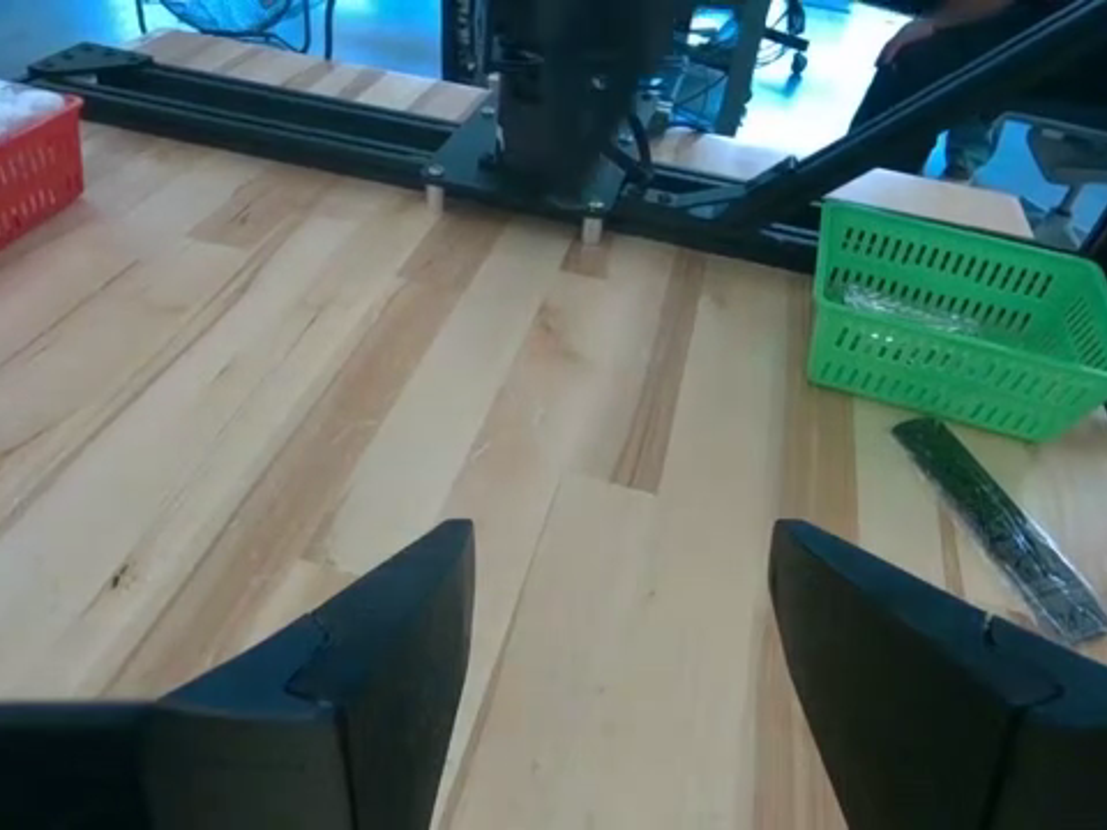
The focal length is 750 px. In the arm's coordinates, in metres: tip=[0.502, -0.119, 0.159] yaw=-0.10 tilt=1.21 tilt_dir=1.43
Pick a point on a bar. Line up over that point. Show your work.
Bar: pixel (1002, 529)
Where the gripper would land: below the image
Gap right in the image ≈ 0.205 m
Gap up in the image ≈ 0.154 m
Image right, in the arm's axes = (cos(yaw), sin(yaw)) = (cos(-0.10), sin(-0.10)) = (0.995, -0.100)
Image up, in the arm's axes = (-sin(yaw), cos(yaw)) = (0.100, 0.995)
Move = gap right × image right + gap up × image up = 0.205 × (0.995, -0.100) + 0.154 × (0.100, 0.995) = (0.219, 0.133) m
Target = tip + move = (0.502, -0.119) + (0.219, 0.133) = (0.721, 0.014) m
Distance to move = √(0.219² + 0.133²) = 0.256 m
Lined up to begin with (within 0.02 m)? 0.256 ≥ 0.02, so no
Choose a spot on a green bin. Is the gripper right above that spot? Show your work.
Green bin: pixel (969, 312)
Where the gripper would land: below the image
Gap right in the image ≈ 0.244 m
Gap up in the image ≈ 0.308 m
Image right, in the arm's axes = (cos(yaw), sin(yaw)) = (cos(-0.10), sin(-0.10)) = (0.995, -0.100)
Image up, in the arm's axes = (-sin(yaw), cos(yaw)) = (0.100, 0.995)
Move = gap right × image right + gap up × image up = 0.244 × (0.995, -0.100) + 0.308 × (0.100, 0.995) = (0.274, 0.282) m
Target = tip + move = (0.502, -0.119) + (0.274, 0.282) = (0.776, 0.163) m
Distance to move = √(0.274² + 0.282²) = 0.393 m
Lined up (within 0.02 m)? 0.393 ≥ 0.02, so no
